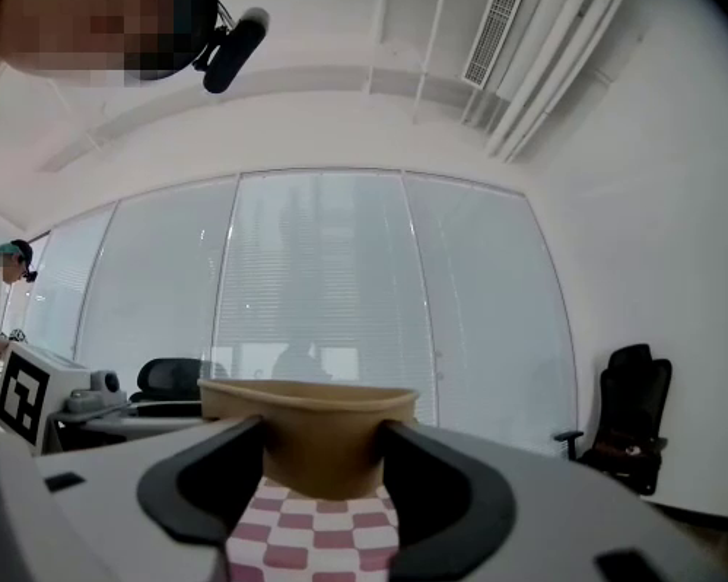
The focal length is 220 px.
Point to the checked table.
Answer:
(310,557)

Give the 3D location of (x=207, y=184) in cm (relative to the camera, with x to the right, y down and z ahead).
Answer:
(-97.9, -72.9, 116.2)

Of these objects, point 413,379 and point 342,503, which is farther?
point 413,379

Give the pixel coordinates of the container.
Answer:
[310, 432]

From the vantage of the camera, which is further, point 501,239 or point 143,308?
point 501,239

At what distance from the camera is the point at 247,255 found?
1.041 meters

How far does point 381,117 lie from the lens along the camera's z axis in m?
1.600

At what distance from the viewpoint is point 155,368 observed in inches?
25.71

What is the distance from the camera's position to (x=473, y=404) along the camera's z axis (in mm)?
953

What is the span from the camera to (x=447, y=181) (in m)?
1.444

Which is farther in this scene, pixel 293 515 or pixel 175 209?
pixel 175 209

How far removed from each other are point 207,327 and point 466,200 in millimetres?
1699

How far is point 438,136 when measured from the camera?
162.0 centimetres

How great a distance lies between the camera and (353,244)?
115.6 centimetres

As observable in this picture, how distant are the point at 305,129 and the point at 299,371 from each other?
5.415ft

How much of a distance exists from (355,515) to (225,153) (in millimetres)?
1994

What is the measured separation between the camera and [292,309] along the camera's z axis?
984mm

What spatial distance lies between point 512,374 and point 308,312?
1.109 meters

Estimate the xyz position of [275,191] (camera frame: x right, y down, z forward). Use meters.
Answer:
(-0.513, -0.608, 1.208)
